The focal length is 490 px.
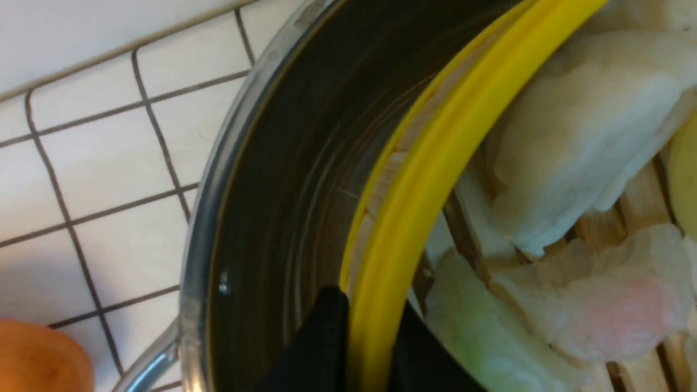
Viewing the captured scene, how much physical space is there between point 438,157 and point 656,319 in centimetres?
9.3

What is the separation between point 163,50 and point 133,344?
0.389ft

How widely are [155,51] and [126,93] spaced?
0.067 ft

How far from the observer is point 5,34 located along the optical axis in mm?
164

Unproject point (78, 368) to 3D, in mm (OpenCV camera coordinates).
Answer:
(-96, 59, 174)

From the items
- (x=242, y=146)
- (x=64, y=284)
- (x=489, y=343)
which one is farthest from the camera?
(x=64, y=284)

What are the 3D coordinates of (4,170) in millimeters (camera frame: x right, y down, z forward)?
(-137, -12, 195)

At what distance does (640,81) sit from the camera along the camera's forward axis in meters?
0.112

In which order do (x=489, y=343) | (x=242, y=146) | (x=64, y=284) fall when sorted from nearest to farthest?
(x=489, y=343) → (x=242, y=146) → (x=64, y=284)

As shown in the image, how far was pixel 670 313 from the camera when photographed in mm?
129

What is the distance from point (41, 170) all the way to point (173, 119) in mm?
56

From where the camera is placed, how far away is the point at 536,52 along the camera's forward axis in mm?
75

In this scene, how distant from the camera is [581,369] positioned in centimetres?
12.1

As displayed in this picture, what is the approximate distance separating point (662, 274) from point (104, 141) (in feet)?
0.650

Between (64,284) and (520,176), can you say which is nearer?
(520,176)

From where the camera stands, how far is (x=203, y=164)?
19.6cm

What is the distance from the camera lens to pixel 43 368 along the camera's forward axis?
0.161 meters

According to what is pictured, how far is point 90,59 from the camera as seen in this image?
196 millimetres

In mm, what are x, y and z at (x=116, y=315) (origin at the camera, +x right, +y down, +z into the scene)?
(-93, 45, 197)

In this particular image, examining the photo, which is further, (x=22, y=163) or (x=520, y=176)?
(x=22, y=163)

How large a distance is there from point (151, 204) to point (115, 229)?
0.017 meters

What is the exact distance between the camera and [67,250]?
0.196 meters

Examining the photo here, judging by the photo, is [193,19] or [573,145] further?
[193,19]
